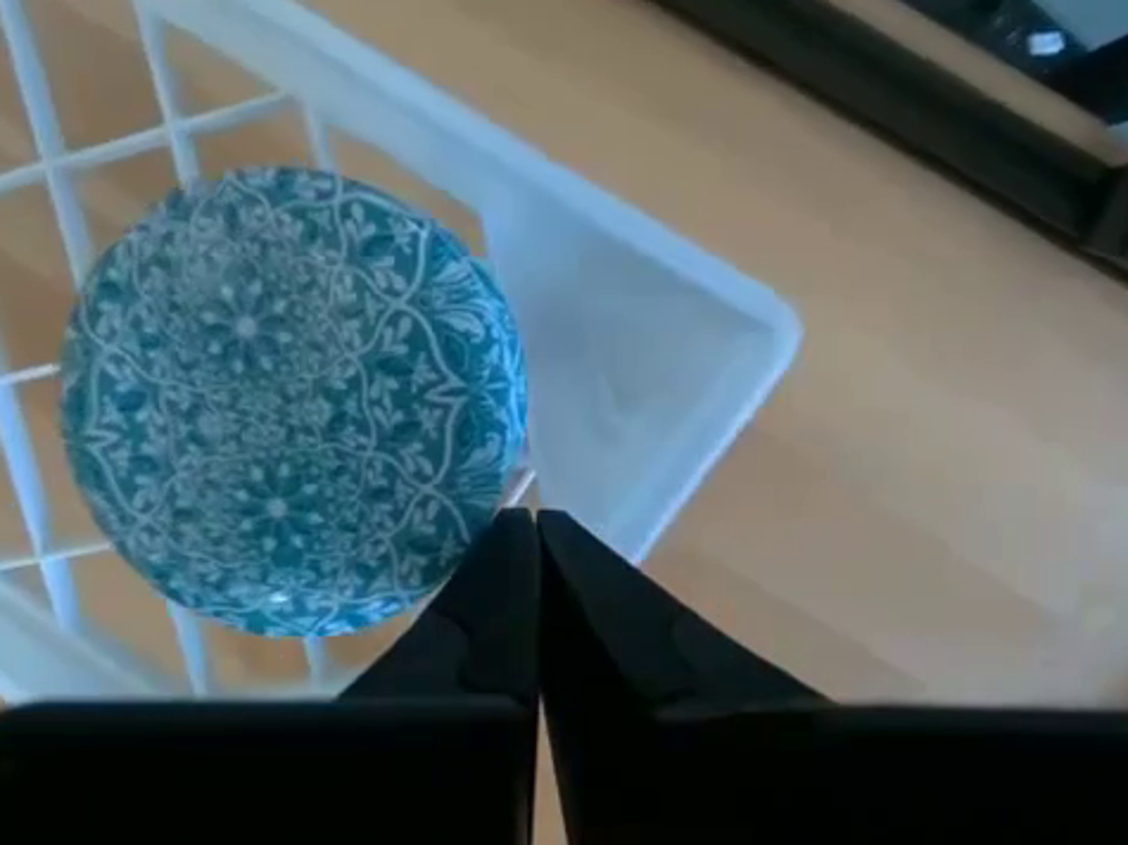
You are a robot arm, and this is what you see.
How much jaw opening does the blue patterned bowl require? In centimetres, please. Just the number.
6.2
At what distance from the camera does the white rack appear? In centimetres, please. Just the number.
12.7
So how far is the white rack located at (656, 335) from the blue patterned bowl located at (293, 416)? In centimetres, please. Just the number.
6.1
